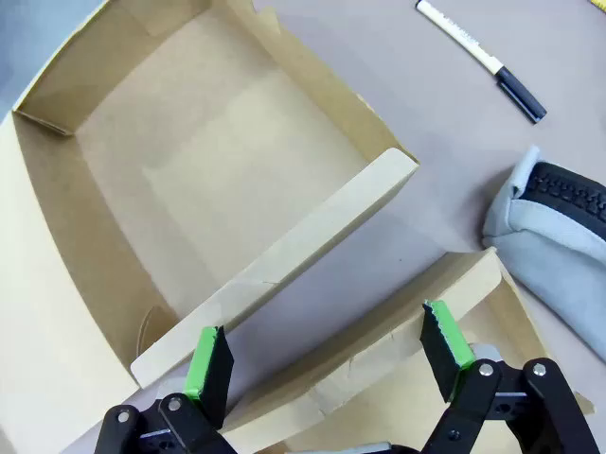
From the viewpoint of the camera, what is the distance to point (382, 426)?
0.225 metres

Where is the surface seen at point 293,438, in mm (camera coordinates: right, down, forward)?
(-8, 160, 233)

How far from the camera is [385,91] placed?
240 millimetres

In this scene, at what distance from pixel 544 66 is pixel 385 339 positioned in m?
0.274

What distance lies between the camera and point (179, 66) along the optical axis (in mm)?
260

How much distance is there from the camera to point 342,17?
24.8cm

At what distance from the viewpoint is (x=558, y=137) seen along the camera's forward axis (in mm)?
220

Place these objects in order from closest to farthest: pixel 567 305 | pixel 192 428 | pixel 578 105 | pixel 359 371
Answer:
pixel 192 428
pixel 359 371
pixel 567 305
pixel 578 105

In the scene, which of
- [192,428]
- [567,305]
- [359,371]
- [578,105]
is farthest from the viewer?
[578,105]

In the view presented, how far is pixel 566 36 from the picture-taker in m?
0.221

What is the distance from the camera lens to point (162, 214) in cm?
25.3

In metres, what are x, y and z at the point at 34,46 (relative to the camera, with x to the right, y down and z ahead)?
(-0.353, -0.244, 0.302)

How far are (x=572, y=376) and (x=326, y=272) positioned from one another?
234 mm

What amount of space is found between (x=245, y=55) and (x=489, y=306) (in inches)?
10.60

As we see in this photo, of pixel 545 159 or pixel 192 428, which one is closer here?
pixel 192 428

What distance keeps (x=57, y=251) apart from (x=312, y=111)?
0.654 feet

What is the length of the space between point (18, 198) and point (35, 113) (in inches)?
3.50

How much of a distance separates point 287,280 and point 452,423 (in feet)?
0.379

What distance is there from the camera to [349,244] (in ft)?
0.780

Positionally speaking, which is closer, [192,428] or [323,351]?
[192,428]

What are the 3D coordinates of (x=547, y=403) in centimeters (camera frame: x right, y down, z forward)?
(6.8, 4.7, 6.9)

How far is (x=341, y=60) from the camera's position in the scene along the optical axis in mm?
246

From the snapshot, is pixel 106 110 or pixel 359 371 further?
pixel 106 110
